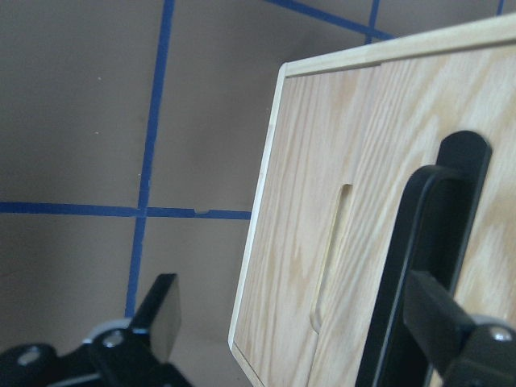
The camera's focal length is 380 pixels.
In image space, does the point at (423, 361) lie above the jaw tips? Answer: No
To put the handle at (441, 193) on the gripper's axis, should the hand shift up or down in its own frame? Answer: Up
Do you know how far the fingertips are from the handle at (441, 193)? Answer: About 0.096 metres
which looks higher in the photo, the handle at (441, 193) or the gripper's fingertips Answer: The handle at (441, 193)
